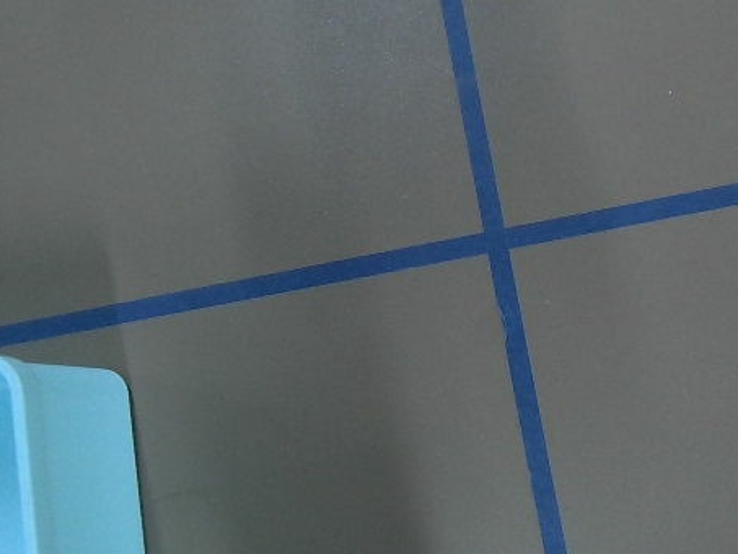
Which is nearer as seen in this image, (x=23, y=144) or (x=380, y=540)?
(x=380, y=540)

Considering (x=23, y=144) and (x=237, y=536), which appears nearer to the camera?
(x=237, y=536)

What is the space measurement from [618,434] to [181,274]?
226 mm

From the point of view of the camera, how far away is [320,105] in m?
0.378

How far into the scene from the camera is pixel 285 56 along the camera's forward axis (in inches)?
15.03

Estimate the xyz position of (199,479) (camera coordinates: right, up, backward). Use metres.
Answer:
(-0.082, -0.099, -0.370)

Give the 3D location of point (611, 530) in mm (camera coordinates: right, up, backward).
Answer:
(114, -119, -346)

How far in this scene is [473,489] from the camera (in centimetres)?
35.5

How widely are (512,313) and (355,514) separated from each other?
0.400 feet

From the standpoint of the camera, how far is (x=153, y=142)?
386mm

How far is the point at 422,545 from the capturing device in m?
0.355

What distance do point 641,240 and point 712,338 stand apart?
5.7cm

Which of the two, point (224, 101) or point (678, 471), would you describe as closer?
point (678, 471)

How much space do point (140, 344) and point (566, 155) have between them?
22.9 centimetres

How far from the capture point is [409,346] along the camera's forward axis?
36.3 cm

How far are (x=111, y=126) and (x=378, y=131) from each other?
13.6 cm

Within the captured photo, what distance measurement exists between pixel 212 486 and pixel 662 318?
23.1 cm

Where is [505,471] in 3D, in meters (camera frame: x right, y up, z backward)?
(0.065, -0.093, -0.353)

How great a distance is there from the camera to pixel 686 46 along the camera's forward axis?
0.359 metres

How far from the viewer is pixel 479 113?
0.368 m

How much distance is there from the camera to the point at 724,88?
355 mm
